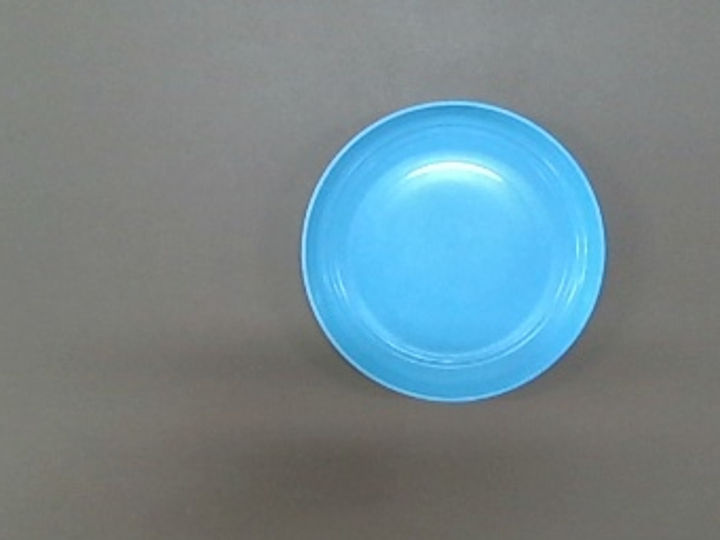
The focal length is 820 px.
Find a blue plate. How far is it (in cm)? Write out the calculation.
Position in the image: (455, 252)
Edge pixels: (302, 252), (607, 252)
Span in the image = 607 - 302 = 305 px
Actual span ≈ 19.8 cm
Depth = focal length · actual span / span in the image = 820 · 19.8 / 305 = 53.2 cm
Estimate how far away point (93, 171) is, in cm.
55.7
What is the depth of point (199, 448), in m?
0.582
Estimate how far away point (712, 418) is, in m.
0.569
